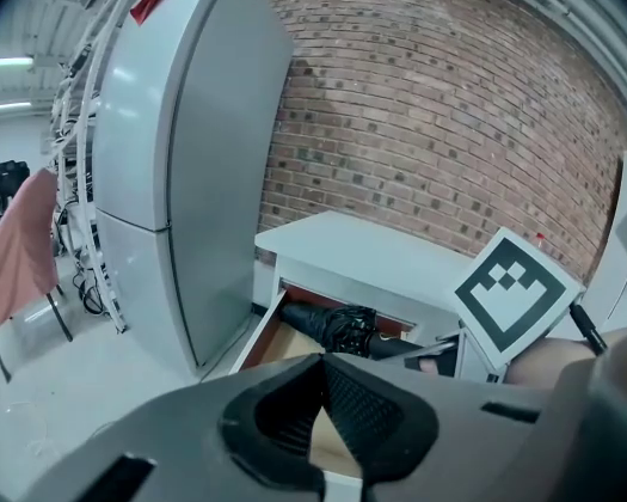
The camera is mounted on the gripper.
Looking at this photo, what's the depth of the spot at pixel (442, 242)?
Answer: about 73.6 centimeters
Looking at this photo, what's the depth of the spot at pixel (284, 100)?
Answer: about 74.1 centimeters
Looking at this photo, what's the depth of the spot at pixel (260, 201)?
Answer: about 92.8 centimeters
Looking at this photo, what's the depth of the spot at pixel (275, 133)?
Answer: about 80.2 centimeters
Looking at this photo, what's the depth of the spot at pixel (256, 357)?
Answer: about 33.5 centimeters
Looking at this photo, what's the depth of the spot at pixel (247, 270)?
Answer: about 94.0 centimeters
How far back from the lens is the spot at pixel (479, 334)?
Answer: about 7.4 centimeters
